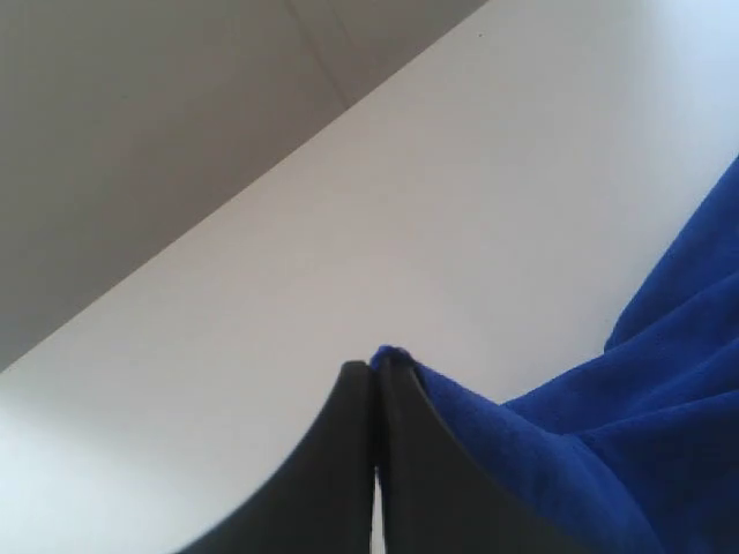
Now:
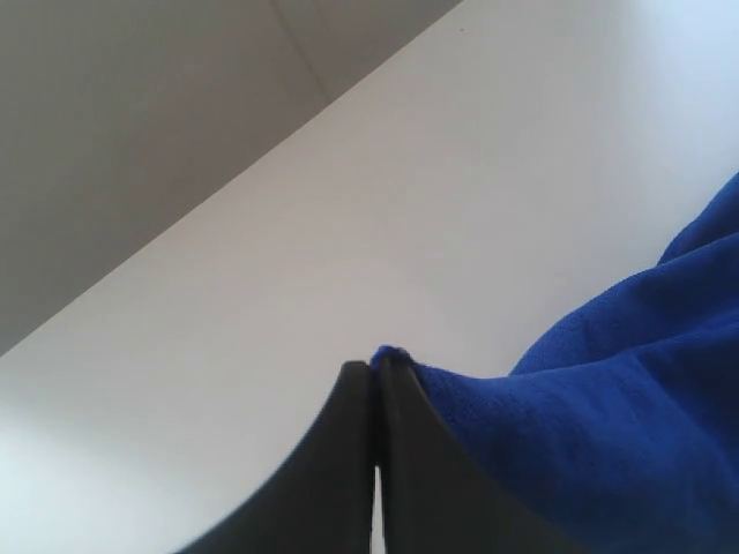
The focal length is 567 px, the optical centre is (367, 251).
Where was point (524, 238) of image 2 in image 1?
[543, 243]
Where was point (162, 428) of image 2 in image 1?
[181, 428]
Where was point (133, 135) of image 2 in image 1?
[154, 139]
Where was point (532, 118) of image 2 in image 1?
[551, 122]
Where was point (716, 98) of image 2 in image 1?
[738, 103]
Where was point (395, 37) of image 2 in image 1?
[412, 42]
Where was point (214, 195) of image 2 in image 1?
[232, 198]
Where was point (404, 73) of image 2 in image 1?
[422, 77]
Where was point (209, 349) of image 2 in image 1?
[227, 350]
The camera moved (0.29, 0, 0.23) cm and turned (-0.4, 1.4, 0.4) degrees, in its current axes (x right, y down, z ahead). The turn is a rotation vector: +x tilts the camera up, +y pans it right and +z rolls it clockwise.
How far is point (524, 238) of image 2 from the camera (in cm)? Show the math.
Match in image 1: (543, 243)
Lens distortion: small
Corrected for the turn = (543, 243) rotated by (0.4, -1.4, -0.4) degrees = (528, 238)
Disparity in x = 528 - 524 = 4 px, too small to triangulate
Depth ≈ 41.1 cm
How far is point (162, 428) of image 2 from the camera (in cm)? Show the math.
Match in image 1: (181, 428)
Lens distortion: small
Corrected for the turn = (181, 428) rotated by (0.4, -1.4, -0.4) degrees = (167, 426)
Disparity in x = 167 - 162 = 5 px, too small to triangulate
Depth ≈ 44.8 cm
